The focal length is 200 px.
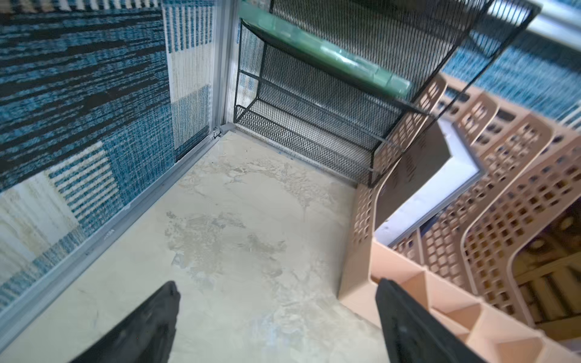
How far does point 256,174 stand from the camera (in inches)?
18.40

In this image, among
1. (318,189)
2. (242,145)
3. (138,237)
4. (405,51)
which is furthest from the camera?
(242,145)

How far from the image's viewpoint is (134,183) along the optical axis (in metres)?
0.381

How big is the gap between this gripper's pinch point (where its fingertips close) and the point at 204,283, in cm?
24.5

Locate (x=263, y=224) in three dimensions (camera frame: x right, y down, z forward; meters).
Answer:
(-0.034, 0.085, 0.381)

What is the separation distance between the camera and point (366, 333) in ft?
0.988

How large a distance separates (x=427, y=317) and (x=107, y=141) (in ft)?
1.281

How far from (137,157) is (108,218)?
110 mm

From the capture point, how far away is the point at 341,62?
0.932 ft

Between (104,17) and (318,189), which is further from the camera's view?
(318,189)

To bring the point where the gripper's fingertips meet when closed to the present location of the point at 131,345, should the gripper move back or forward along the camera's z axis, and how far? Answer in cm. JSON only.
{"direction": "back", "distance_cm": 2.9}

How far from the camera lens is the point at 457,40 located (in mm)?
322

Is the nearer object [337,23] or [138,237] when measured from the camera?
[138,237]

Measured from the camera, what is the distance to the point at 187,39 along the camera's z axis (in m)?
0.368

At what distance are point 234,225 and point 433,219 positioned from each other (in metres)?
0.349

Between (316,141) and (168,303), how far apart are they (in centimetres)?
44.2

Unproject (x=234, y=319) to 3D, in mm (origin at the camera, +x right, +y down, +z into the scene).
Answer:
(-62, 180, 272)

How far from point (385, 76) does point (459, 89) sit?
14.7 centimetres

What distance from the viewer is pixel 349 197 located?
0.493m

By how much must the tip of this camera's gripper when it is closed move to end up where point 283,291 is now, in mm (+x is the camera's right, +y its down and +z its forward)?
(3, 115, 216)

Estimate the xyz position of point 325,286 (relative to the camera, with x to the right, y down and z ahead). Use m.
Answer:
(0.072, 0.169, 0.334)

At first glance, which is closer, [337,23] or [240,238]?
[240,238]

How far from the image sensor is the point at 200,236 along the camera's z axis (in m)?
0.336

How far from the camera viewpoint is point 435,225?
0.431 meters

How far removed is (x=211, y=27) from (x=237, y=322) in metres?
0.495

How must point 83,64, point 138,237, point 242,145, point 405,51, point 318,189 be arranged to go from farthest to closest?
point 242,145, point 318,189, point 405,51, point 138,237, point 83,64

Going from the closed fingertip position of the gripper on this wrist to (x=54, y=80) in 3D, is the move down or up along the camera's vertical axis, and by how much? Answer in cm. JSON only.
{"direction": "up", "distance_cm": 14.5}
